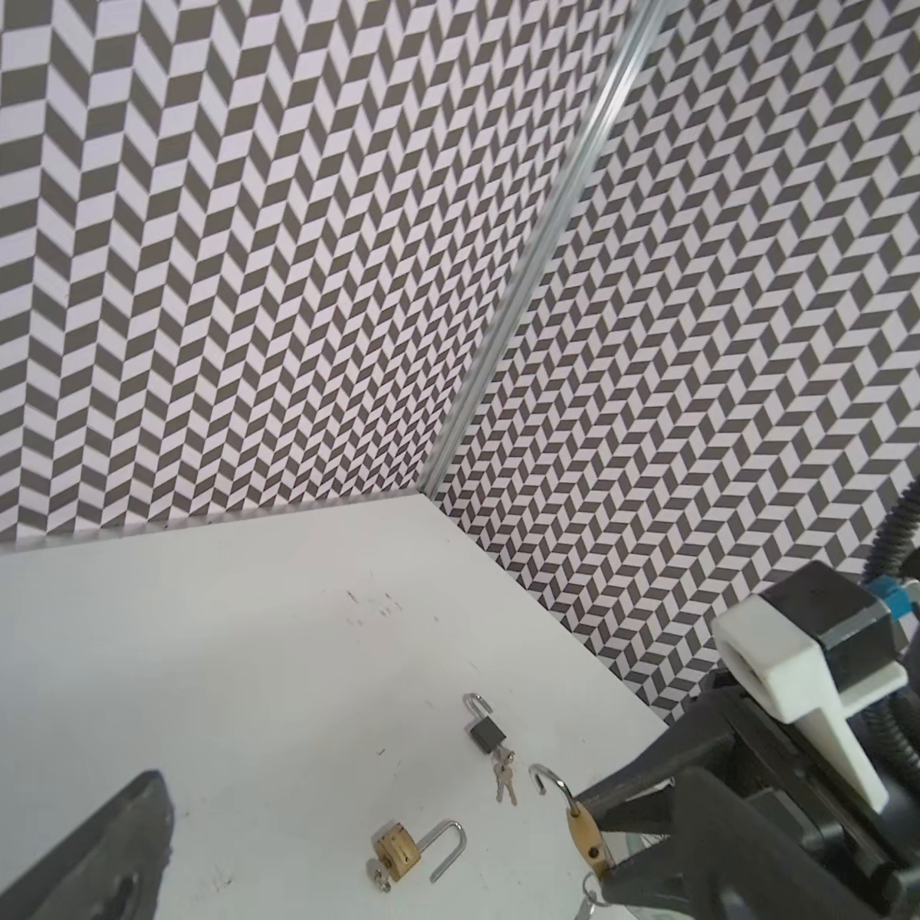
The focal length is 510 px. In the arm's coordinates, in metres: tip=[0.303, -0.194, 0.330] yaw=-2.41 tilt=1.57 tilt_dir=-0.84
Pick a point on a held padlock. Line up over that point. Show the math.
Held padlock: pixel (586, 832)
Spot straight below the gripper: below the image
Gap right in the image ≈ 0.116 m
Gap up in the image ≈ 0.076 m
Image right, in the arm's axes = (cos(yaw), sin(yaw)) = (cos(-2.41), sin(-2.41)) = (-0.744, -0.668)
Image up, in the arm's axes = (-sin(yaw), cos(yaw)) = (0.668, -0.744)
Move = gap right × image right + gap up × image up = 0.116 × (-0.744, -0.668) + 0.076 × (0.668, -0.744) = (-0.036, -0.134) m
Target = tip + move = (0.303, -0.194) + (-0.036, -0.134) = (0.267, -0.328) m
Length of the move = √((-0.036)² + (-0.134)²) = 0.139 m
Already lined up (within 0.02 m)? 0.139 ≥ 0.02, so no
